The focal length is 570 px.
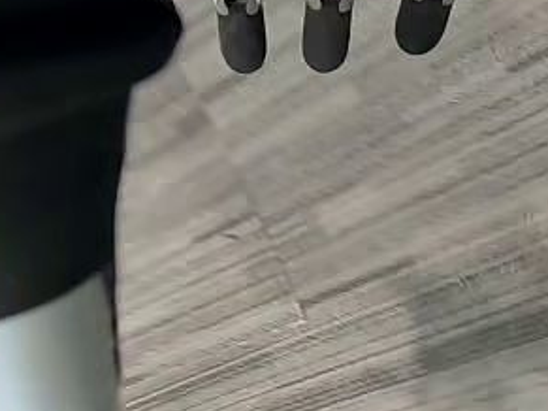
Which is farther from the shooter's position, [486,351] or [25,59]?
[486,351]

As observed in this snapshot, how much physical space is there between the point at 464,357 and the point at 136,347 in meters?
0.42

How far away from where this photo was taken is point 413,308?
0.57m

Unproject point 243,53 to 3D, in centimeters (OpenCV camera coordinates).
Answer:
(-0.9, -4.6, 17.4)

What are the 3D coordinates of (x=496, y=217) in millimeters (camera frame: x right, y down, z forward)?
(208, 11, 523)

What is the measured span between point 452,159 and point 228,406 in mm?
396

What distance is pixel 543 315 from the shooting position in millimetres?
518

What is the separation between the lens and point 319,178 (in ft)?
1.95

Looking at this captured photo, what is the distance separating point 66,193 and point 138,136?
0.66 m

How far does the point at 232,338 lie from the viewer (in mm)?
674

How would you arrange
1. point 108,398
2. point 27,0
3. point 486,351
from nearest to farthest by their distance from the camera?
1. point 27,0
2. point 108,398
3. point 486,351

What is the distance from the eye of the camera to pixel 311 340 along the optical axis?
2.054ft

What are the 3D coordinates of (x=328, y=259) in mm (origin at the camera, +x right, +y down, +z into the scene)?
(59, 57, 603)

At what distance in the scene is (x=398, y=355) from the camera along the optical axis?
58.4cm

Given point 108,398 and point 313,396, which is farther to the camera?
point 313,396

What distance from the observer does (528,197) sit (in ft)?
1.67

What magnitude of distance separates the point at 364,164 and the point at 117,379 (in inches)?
20.31

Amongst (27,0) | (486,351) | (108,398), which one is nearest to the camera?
(27,0)

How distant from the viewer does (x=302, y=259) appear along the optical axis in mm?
617

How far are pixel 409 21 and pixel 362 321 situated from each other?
1.544 ft

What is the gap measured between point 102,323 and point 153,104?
64.0 cm

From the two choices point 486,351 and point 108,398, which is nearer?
point 108,398

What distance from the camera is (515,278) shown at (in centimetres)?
52.4
